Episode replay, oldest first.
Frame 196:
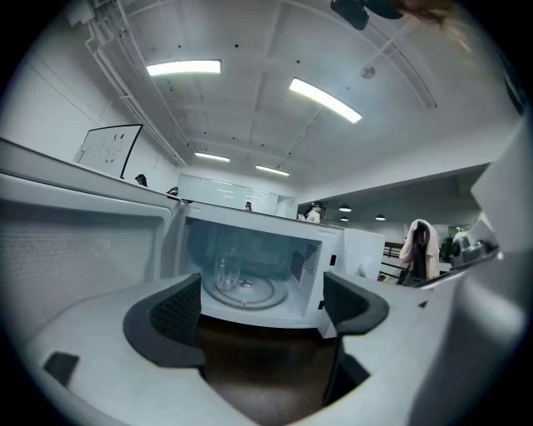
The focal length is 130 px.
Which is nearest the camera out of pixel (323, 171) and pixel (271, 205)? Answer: Pixel (323, 171).
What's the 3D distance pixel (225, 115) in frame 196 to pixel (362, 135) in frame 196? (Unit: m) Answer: 3.80 meters.
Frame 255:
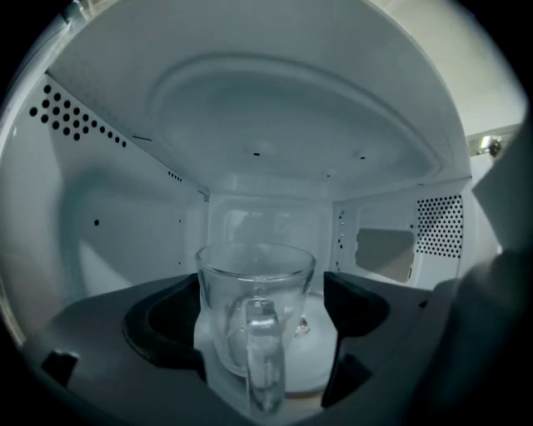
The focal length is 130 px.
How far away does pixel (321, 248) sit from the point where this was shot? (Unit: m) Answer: 0.28 meters.
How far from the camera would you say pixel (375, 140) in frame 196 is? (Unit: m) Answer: 2.23 meters.
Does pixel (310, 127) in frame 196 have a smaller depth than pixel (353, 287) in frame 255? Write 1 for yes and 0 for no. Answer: 0
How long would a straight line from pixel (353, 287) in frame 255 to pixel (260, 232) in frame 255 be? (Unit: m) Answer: 0.21 meters.
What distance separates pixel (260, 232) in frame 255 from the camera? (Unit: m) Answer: 0.27 meters.
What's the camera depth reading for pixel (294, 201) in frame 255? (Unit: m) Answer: 0.27 meters.
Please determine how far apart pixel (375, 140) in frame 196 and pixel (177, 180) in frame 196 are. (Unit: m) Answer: 6.82 meters.
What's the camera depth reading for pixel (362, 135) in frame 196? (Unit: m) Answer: 2.52 meters.
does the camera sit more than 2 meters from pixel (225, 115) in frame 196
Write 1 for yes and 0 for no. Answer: 1
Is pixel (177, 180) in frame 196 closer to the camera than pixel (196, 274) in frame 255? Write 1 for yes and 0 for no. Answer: 0
